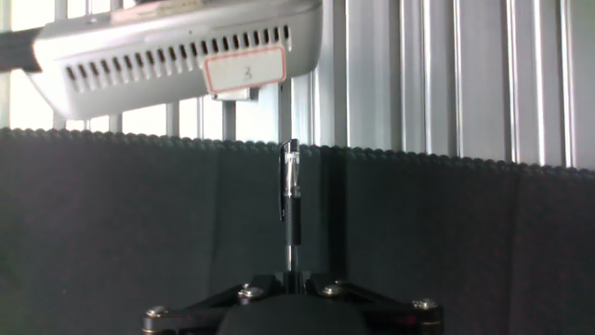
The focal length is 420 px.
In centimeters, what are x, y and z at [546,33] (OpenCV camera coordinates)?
(17.5, -9.3, 30.0)

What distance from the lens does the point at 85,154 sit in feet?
0.969

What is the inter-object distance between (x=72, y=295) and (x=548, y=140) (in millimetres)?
349

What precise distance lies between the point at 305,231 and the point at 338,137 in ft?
0.231

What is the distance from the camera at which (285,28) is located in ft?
0.408

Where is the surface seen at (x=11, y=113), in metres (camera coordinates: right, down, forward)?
(-0.203, -0.035, 0.297)

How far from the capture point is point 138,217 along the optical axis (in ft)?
0.965

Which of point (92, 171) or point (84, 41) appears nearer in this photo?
point (84, 41)

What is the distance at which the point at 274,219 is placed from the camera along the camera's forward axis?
29.5 cm

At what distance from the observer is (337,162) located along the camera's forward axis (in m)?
0.297

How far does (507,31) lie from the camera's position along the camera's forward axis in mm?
301

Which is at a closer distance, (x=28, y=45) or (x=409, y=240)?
(x=28, y=45)

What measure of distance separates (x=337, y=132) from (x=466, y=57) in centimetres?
10.6

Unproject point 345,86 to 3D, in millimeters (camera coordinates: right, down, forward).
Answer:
(32, -55, 300)

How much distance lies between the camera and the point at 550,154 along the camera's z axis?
297 mm

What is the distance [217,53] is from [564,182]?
0.906 feet

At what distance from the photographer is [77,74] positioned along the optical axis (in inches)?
4.45

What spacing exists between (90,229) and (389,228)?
208 mm

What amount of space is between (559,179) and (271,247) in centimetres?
20.7

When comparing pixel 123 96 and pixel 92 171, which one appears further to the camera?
pixel 92 171

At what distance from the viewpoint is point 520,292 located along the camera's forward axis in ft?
0.961
